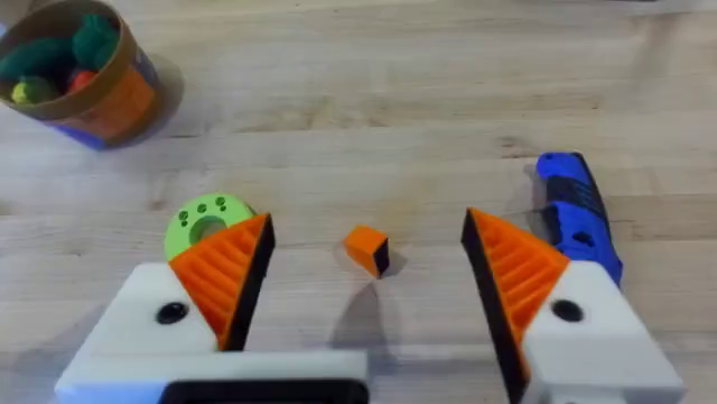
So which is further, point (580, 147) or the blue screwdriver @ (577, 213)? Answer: Point (580, 147).
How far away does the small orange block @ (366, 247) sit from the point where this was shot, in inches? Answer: Estimated at 12.2 inches.
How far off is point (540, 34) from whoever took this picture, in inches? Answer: The camera is 18.9 inches from point (540, 34).
